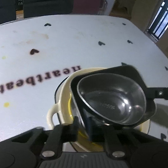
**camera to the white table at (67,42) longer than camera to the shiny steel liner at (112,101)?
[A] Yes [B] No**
[A]

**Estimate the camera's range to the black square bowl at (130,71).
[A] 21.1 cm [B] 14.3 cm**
[A]

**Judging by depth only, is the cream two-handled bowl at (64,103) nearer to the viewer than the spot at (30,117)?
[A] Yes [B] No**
[A]

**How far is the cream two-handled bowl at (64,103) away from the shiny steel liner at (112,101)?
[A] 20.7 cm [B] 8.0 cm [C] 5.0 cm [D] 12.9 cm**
[B]

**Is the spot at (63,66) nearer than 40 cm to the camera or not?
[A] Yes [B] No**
[A]

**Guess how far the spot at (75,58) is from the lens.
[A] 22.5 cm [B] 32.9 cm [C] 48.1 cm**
[B]

